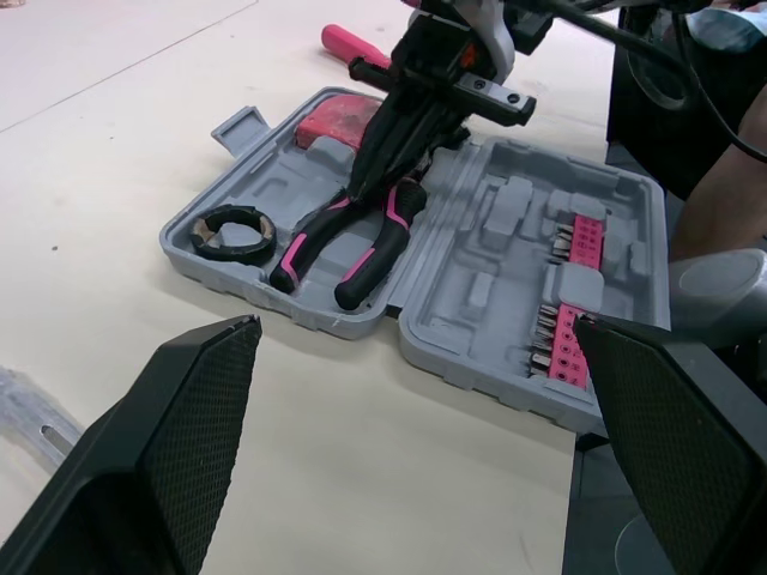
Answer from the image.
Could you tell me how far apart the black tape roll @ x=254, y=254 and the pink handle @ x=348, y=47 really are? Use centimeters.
I get 28.6 cm.
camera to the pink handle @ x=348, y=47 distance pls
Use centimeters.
Approximately 43.4 cm.
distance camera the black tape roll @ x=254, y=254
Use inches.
Approximately 9.5 in.
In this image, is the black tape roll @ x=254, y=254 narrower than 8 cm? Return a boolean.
true
